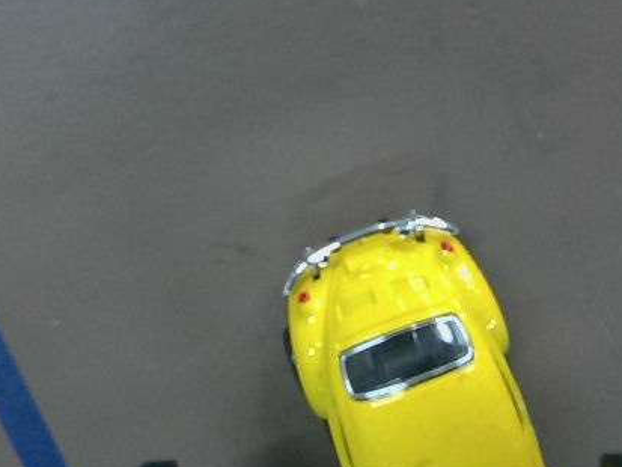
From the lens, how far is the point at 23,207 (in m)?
0.17

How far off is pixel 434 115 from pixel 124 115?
0.07 m

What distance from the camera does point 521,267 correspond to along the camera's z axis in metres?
0.17

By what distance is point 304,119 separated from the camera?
0.16 metres

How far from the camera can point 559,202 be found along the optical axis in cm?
16.5

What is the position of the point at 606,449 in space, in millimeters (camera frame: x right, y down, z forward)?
(76, 55, 177)

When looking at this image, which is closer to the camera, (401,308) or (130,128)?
(401,308)

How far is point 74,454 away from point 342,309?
0.08m

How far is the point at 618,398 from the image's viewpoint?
174mm

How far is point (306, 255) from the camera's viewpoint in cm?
16.8

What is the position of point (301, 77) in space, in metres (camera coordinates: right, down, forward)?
(-0.002, -0.036, 0.160)

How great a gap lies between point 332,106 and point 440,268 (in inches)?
1.82

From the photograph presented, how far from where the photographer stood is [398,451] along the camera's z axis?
0.13 metres

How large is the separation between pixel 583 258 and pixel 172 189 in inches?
3.95

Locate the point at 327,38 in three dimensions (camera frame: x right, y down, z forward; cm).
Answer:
(0.4, -4.5, 15.9)

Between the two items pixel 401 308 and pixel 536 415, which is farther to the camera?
pixel 536 415

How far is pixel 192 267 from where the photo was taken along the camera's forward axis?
169 mm

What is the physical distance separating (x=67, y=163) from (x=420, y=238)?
8.4 centimetres

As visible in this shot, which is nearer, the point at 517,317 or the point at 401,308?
the point at 401,308

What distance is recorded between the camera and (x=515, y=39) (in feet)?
0.52

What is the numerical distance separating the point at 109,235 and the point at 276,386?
0.06 meters
